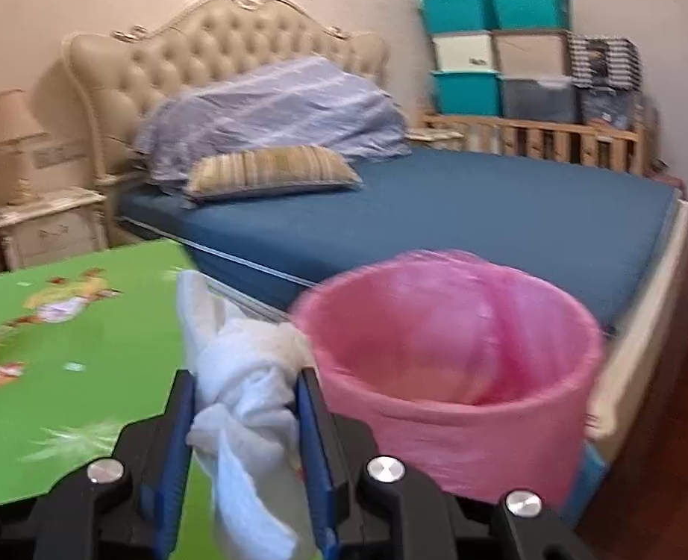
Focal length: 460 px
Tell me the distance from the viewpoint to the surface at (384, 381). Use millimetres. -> around 455 mm
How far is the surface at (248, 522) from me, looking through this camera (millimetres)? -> around 86 mm
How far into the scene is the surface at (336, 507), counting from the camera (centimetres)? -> around 7.0 cm
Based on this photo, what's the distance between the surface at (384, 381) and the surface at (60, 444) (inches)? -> around 12.1 in
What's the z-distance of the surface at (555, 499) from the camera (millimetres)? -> around 255 mm
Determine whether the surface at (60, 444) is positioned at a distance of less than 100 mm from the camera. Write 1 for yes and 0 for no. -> 0
